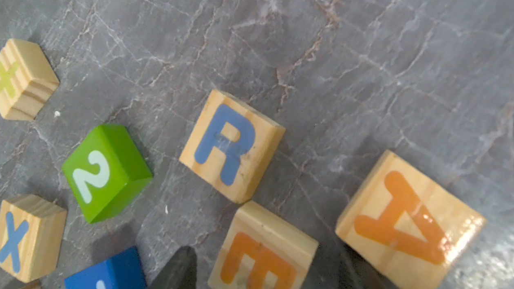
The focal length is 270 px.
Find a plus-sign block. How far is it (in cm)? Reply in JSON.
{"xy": [20, 77], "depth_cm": 14.1}
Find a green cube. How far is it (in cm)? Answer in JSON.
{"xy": [107, 171], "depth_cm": 11.7}
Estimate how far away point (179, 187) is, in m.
0.123
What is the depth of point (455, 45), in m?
0.093
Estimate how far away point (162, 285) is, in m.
0.075
